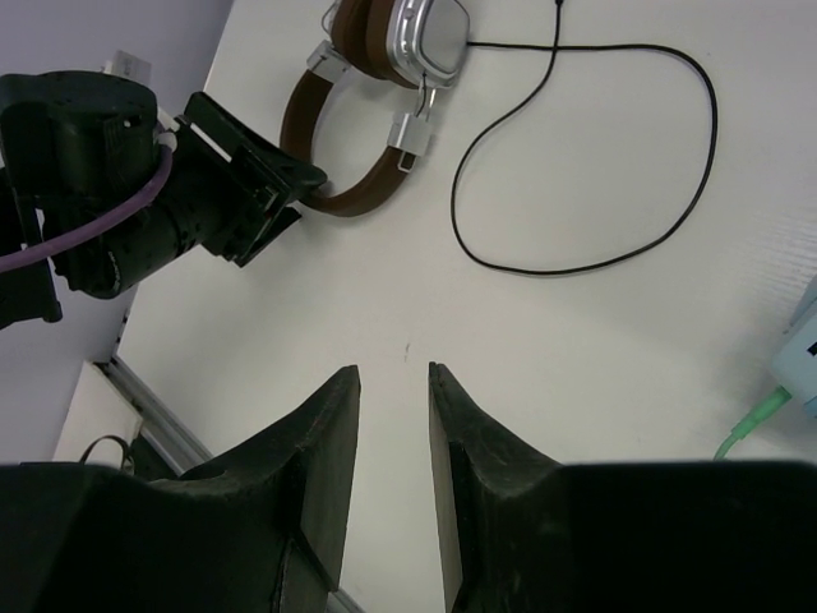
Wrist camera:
Q1. Could you tell me how far to the left or right the headphones is from the fingers? Use a full sentence.
A1. The left/right displacement of the headphones relative to the tool tip is 0.6 cm right.

Q2. How far ahead, along the approach direction, is the headphones from the gripper fingers? Use a full sentence.
A2. Measured along the approach axis, the fingertips are short of the headphones by 27.5 cm.

